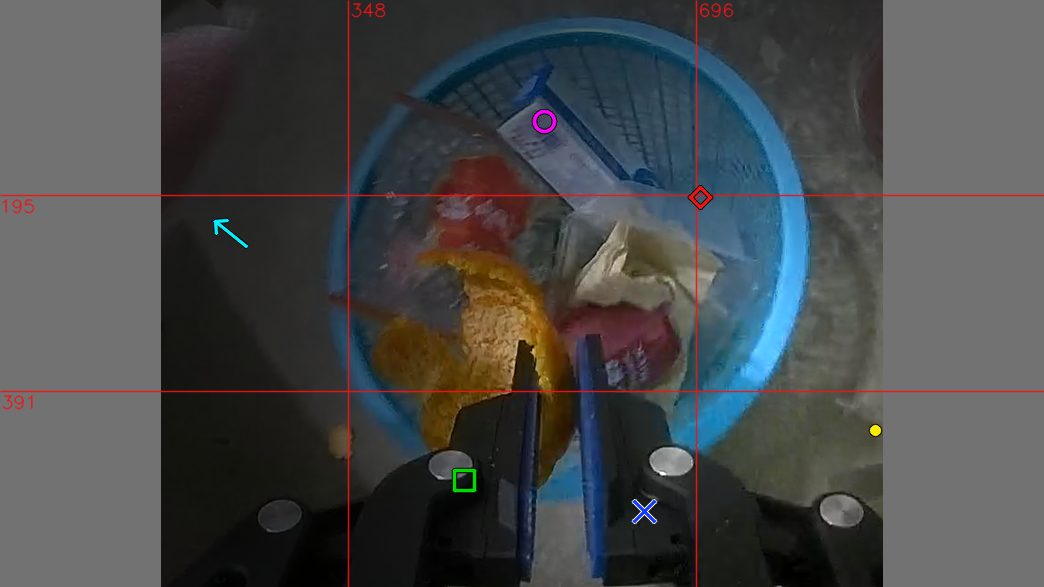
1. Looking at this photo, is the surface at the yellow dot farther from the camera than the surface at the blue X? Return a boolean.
True
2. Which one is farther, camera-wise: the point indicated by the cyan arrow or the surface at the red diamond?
point indicated by the cyan arrow
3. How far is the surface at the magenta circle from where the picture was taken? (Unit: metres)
0.278
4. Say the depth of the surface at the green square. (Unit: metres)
0.080
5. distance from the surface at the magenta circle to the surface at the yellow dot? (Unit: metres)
0.331
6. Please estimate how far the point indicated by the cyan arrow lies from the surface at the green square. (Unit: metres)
0.738
